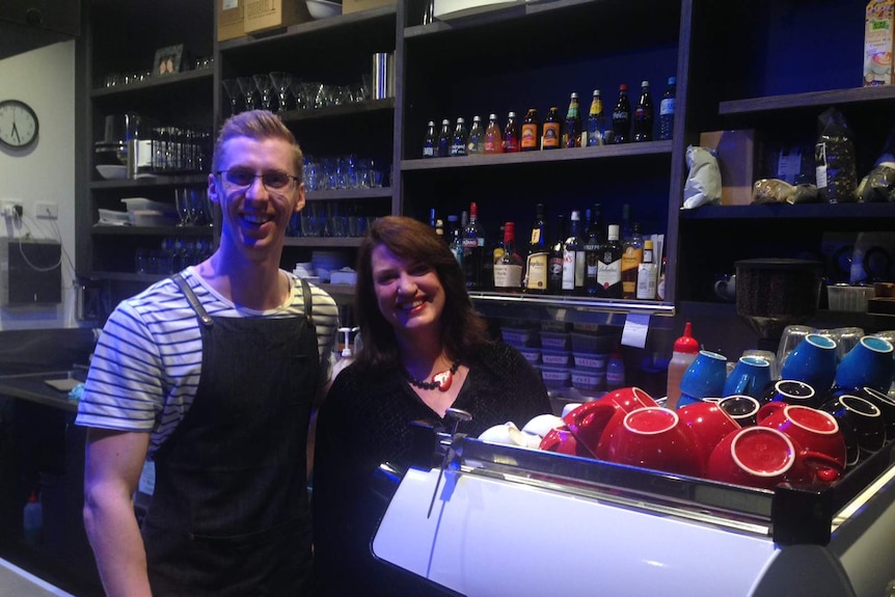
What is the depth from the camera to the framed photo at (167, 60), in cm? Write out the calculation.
Opposite edges: (153, 60), (182, 60)
Real size across the line of sight ~ 14.2 cm
Apparent size = 182 - 153 = 29 px
Focal length ~ 670 px
Distance = focal length * real size / apparent size = 670 * 14.2 / 29 = 328.1 cm
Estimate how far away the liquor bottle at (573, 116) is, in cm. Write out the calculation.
Opposite edges: (575, 91), (571, 148)
Real size across the line of sight ~ 18.3 cm
Apparent size = sqrt((575 - 571)**2 + (148 - 91)**2) = 57 px
Distance = focal length * real size / apparent size = 670 * 18.3 / 57 = 215.1 cm
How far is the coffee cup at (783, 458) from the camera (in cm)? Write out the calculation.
Opposite edges: (712, 450), (844, 469)
Real size across the line of sight ~ 12.0 cm
Apparent size = sqrt((844 - 712)**2 + (469 - 450)**2) = 133 px
Distance = focal length * real size / apparent size = 670 * 12.0 / 133 = 60.5 cm
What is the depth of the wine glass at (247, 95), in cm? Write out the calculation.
Opposite edges: (243, 77), (252, 109)
Real size across the line of sight ~ 14.5 cm
Apparent size = sqrt((252 - 243)**2 + (109 - 77)**2) = 33 px
Distance = focal length * real size / apparent size = 670 * 14.5 / 33 = 294.4 cm
